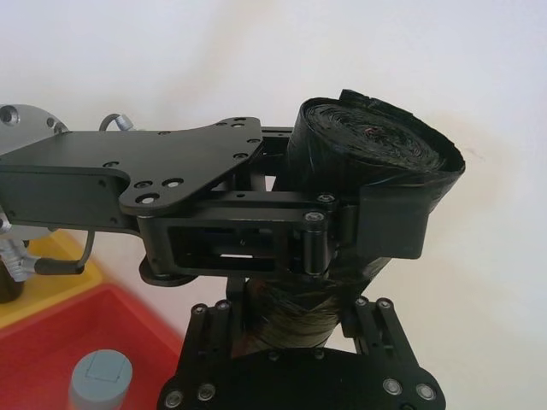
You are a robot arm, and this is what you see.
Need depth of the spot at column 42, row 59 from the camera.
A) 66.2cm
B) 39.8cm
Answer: B)
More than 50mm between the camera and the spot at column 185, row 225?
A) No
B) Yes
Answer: B)
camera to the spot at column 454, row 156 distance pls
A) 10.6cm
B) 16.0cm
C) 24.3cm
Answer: A)
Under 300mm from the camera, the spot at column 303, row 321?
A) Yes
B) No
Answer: A)
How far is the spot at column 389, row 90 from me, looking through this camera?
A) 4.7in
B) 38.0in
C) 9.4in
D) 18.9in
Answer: C)
